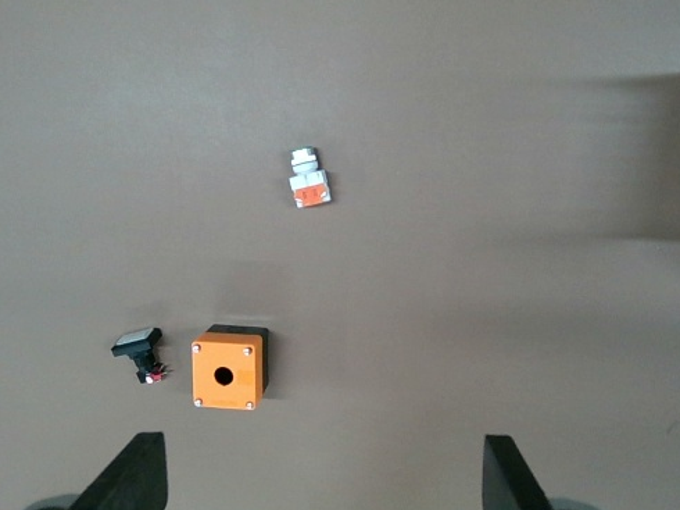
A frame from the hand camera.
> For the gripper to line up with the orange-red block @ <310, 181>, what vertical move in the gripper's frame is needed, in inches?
The orange-red block @ <310, 181> is 4.4 inches up.
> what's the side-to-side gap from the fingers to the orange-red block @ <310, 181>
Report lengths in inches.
About 1.7 inches to the left, I think.
